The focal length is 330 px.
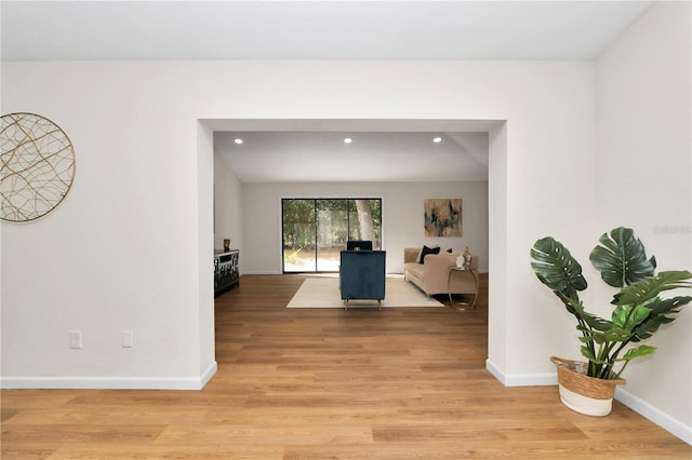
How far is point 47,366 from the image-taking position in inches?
96.7

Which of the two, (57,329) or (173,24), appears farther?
(57,329)

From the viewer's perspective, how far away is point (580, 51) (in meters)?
2.35

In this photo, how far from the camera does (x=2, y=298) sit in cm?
243

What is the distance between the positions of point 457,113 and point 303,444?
7.97ft

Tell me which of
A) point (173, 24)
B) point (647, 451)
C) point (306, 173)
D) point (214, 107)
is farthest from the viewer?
point (306, 173)

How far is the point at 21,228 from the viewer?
2428 mm

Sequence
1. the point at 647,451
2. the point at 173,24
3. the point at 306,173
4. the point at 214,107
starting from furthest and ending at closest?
the point at 306,173
the point at 214,107
the point at 173,24
the point at 647,451

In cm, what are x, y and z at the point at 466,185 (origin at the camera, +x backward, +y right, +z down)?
(-903, 335, -125)

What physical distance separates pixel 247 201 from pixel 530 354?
785cm

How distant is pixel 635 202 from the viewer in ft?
6.91

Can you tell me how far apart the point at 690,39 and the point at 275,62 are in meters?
2.51

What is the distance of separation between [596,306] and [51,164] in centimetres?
421

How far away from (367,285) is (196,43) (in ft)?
12.1

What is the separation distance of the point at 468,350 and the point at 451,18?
281 centimetres

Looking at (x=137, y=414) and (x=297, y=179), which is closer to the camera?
(x=137, y=414)

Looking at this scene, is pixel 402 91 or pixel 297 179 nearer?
pixel 402 91

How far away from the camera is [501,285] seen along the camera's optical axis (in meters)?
2.57

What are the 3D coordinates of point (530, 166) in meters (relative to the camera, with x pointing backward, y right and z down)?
(-2.46, 1.40, -0.48)

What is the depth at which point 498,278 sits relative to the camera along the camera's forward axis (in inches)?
103

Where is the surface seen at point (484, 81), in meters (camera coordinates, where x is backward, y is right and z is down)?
(-2.47, 1.06, -1.13)

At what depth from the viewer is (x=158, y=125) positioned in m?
2.43

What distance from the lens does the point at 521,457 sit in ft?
5.56
